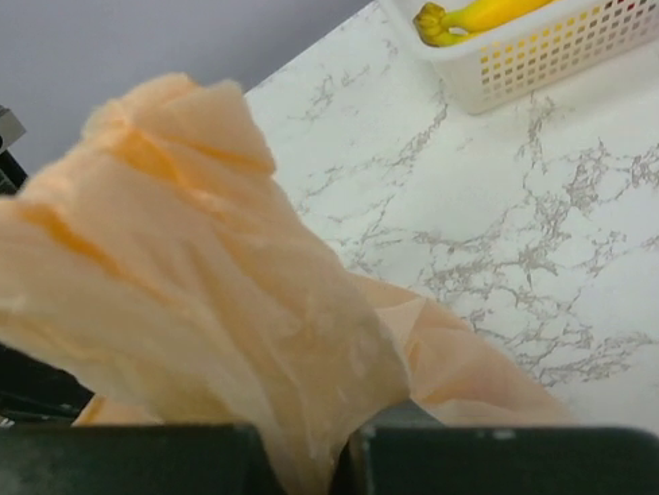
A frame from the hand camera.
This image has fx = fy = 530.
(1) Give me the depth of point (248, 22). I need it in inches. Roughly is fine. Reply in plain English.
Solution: In camera coordinates, point (248, 22) has a depth of 28 inches.
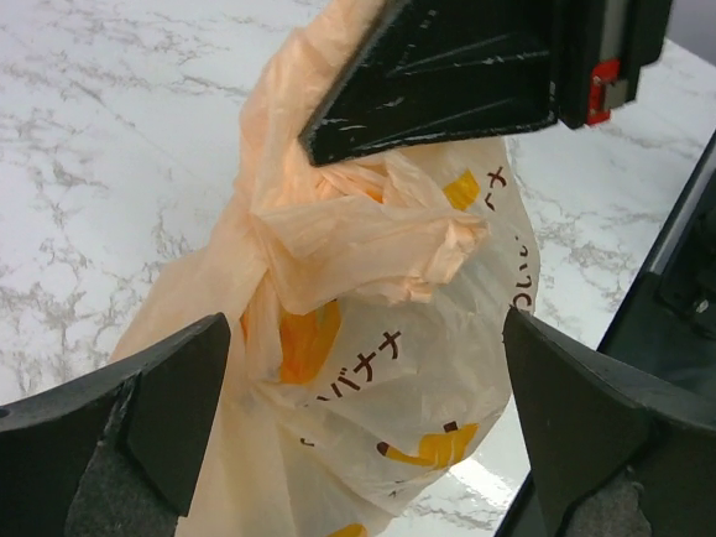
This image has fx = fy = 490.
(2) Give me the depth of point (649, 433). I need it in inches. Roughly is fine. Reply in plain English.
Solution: In camera coordinates, point (649, 433) has a depth of 3 inches.
